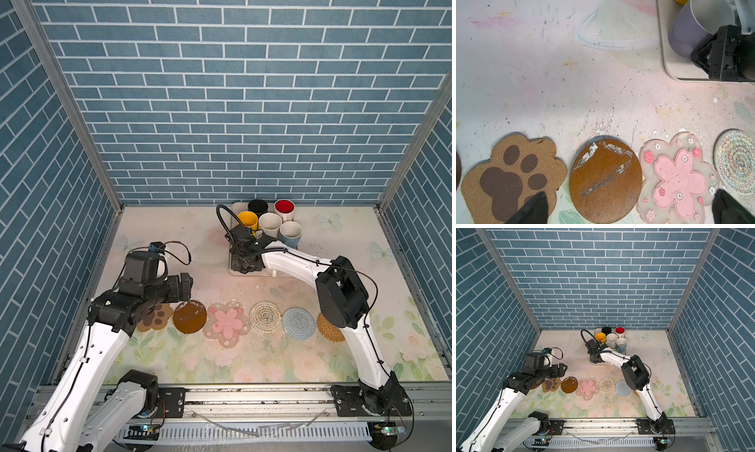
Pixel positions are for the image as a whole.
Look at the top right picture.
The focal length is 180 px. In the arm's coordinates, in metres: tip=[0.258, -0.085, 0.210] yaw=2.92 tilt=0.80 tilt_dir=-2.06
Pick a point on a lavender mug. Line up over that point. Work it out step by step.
Lavender mug: at (694, 28)
Going straight down, the gripper lands at: (593, 168)
Offset right in the picture ≈ 0.142 m
Offset up in the picture ≈ 0.197 m
Picture right, in the arm's axes = (cos(yaw), sin(yaw)) = (cos(2.92), sin(2.92)) = (-0.976, 0.220)
Picture up, in the arm's axes = (-sin(yaw), cos(yaw)) = (-0.220, -0.976)
Move = offset right · picture right + offset up · picture up = 0.142 · (-0.976, 0.220) + 0.197 · (-0.220, -0.976) = (-0.182, -0.161) m
Goal = tip + move = (0.258, -0.085) + (-0.182, -0.161) = (0.076, -0.246) m
Distance to move = √((-0.182)² + (-0.161)²) = 0.243 m
Lined up before the move (within 0.02 m)? 0.243 ≥ 0.02, so no
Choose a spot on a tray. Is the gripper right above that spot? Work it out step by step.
Tray: at (660, 0)
Going straight down, the gripper lands at: (593, 168)
Offset right in the picture ≈ 0.126 m
Offset up in the picture ≈ 0.314 m
Picture right, in the arm's axes = (cos(yaw), sin(yaw)) = (cos(2.92), sin(2.92)) = (-0.976, 0.220)
Picture up, in the arm's axes = (-sin(yaw), cos(yaw)) = (-0.220, -0.976)
Move = offset right · picture right + offset up · picture up = 0.126 · (-0.976, 0.220) + 0.314 · (-0.220, -0.976) = (-0.192, -0.279) m
Goal = tip + move = (0.258, -0.085) + (-0.192, -0.279) = (0.066, -0.364) m
Distance to move = √((-0.192)² + (-0.279)²) = 0.339 m
Lined up (within 0.02 m)? 0.339 ≥ 0.02, so no
